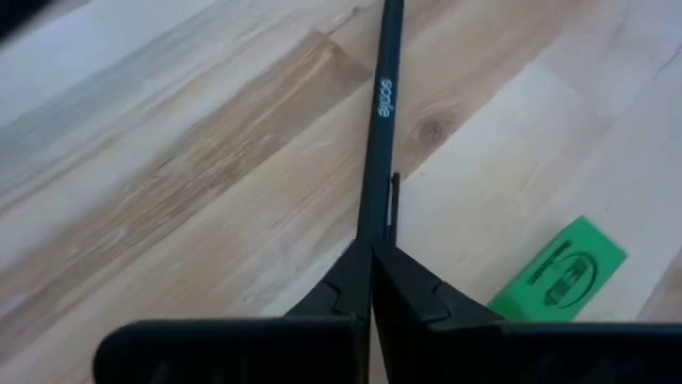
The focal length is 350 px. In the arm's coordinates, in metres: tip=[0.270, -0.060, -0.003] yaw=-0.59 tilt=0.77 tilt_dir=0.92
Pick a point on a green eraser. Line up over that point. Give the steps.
Green eraser: pixel (548, 293)
Where the gripper would land: (370, 263)
Offset right in the image: about 0.056 m
Offset up in the image: about -0.012 m
Image right, in the arm's axes = (cos(yaw), sin(yaw)) = (cos(-0.59), sin(-0.59)) = (0.831, -0.556)
Image up, in the arm's axes = (-sin(yaw), cos(yaw)) = (0.556, 0.831)
Move = offset right * image right + offset up * image up = 0.056 * (0.831, -0.556) + (-0.012) * (0.556, 0.831) = (0.040, -0.041) m
New position = tip + move = (0.270, -0.060) + (0.040, -0.041) = (0.310, -0.101) m
Length of the move = sqrt(0.040^2 + (-0.041)^2) = 0.057 m
Lined up before the move (within 0.02 m)? 0.057 >= 0.02, so no
